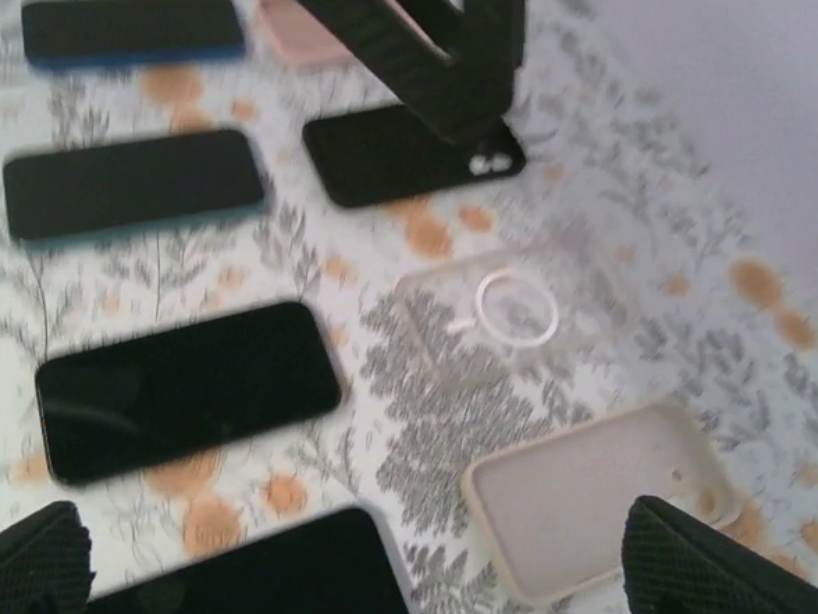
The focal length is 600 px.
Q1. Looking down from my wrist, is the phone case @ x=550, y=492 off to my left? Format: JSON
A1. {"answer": false}

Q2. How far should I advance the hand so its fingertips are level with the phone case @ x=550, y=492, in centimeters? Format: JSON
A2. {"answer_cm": 18.5}

